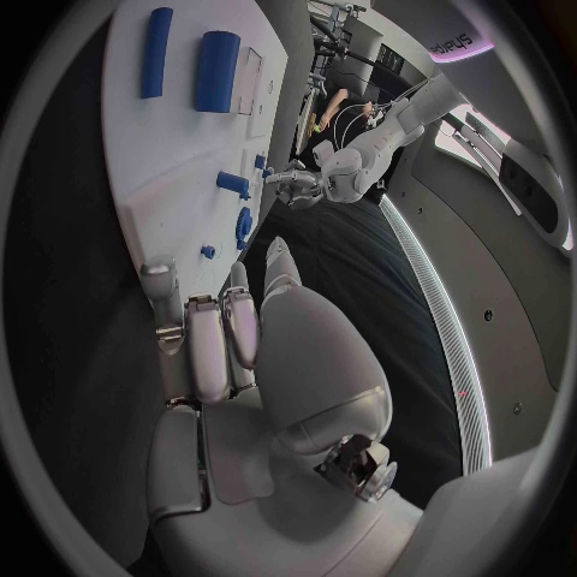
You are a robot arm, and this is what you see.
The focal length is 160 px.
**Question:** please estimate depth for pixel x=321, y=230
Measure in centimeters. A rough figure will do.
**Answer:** 141 centimeters.

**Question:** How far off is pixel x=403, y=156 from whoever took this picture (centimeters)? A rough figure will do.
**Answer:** Approximately 251 centimeters.

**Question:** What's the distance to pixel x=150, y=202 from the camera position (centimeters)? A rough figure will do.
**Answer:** 9 centimeters, roughly.

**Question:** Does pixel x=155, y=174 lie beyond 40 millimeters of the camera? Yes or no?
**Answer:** yes

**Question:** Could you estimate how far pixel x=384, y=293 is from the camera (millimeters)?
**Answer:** It's roughly 1158 millimeters from the lens.

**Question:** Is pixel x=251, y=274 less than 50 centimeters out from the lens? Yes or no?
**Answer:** no

